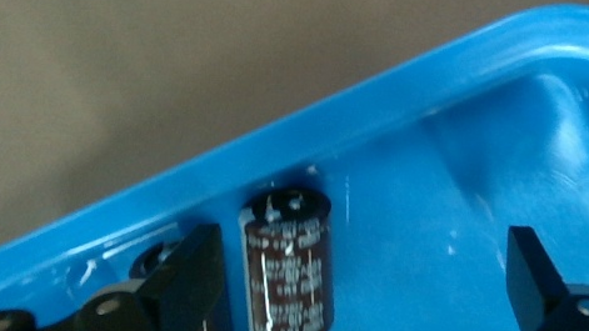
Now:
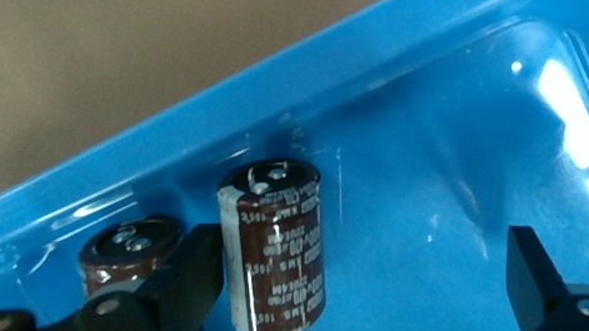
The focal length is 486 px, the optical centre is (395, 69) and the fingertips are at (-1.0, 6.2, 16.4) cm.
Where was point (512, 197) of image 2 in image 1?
[517, 211]
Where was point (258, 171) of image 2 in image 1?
[275, 199]
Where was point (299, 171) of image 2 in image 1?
[313, 202]
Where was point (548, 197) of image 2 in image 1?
[550, 208]
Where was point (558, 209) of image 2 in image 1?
[559, 220]
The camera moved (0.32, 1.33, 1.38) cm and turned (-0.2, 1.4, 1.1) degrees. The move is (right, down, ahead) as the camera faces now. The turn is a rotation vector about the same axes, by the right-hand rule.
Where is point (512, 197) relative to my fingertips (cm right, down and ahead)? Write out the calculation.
Same point in image 1: (517, 211)
Lens distortion: small
With the camera's turn undone = (517, 211) rotated by (0.2, -1.4, -1.1) degrees = (507, 206)
Parallax in y = 206 − 197 = 9 px, too small to triangulate
Depth by eye ≈ 15.4 cm
Right of the camera = (x − centre x) × depth / focal length = (512 − 395) × 15.4 / 486 = 3.7 cm
Down from the camera = (y − centre y) × depth / focal length = (197 − 69) × 15.4 / 486 = 4.1 cm
From the fingertips = (right, down, depth) − fingertips = (3.7, 4.1, 15.4) − (-1.0, 6.2, 16.4) = (4.7, -2.1, -1.0) cm
Is that point where the fingertips would close? no
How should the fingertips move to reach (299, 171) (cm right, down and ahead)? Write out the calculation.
Same point in image 1: (313, 202)
Lens distortion: small
With the camera's turn undone = (313, 202) rotated by (0.2, -1.4, -1.1) degrees = (303, 202)
Parallax in y = 202 − 171 = 31 px
Pixels from centre = 202 − 69 = 133 px
Depth = (focal length × move down − pixels from centre × move ahead) / parallax = (486 × 1.33 − 133 × 1.38) / 31 = (646.38 − 183.54) / 31 = 462.84 / 31 = 14.9 cm
Right of the camera = (x − centre x) × depth / focal length = (299 − 395) × 14.9 / 486 = -2.9 cm
Down from the camera = (y − centre y) × depth / focal length = (171 − 69) × 14.9 / 486 = 3.1 cm
From the fingertips = (right, down, depth) − fingertips = (-2.9, 3.1, 14.9) − (-1.0, 6.2, 16.4) = (-1.9, -3.1, -1.5) cm
Is that point where the fingertips would close? no
